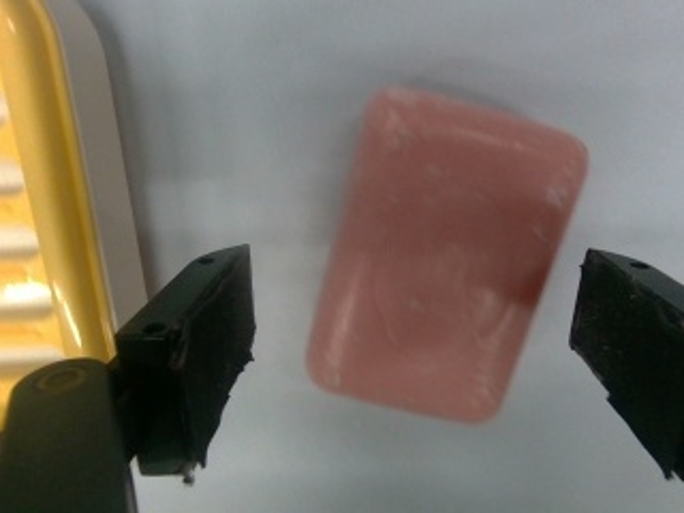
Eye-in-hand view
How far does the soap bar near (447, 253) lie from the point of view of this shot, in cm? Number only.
10.6
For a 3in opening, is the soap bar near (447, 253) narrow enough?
Yes.
